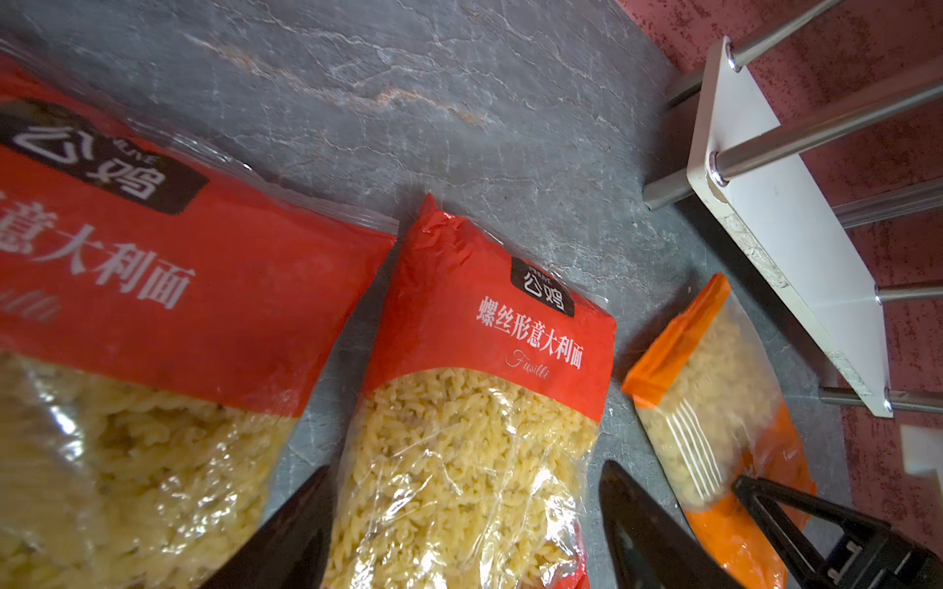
<question>The red spaghetti bag @ x=476, y=424: which way does the orange bag @ x=702, y=385 have to move to get there, right or left?</question>
<answer>Left</answer>
<question>hey, quick one: if someone slid the orange bag @ x=702, y=385 over to the red spaghetti bag @ x=476, y=424, would it be getting closer to the camera or farther from it?</question>
<answer>Closer</answer>
